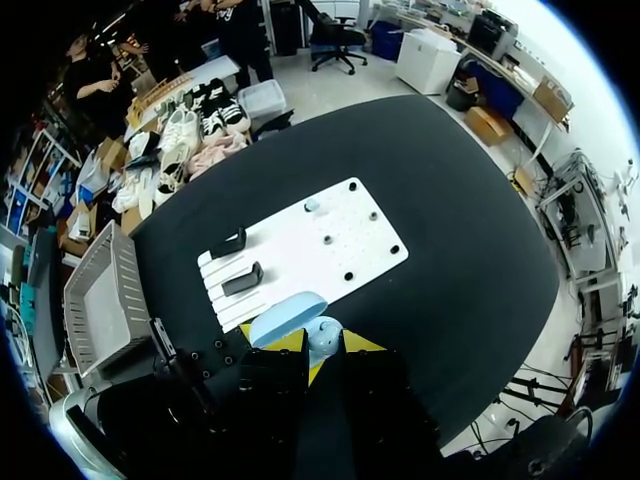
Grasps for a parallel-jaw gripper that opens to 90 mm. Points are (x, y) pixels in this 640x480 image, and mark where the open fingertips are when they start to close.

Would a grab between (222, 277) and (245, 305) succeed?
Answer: Yes

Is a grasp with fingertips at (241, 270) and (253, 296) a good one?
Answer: Yes

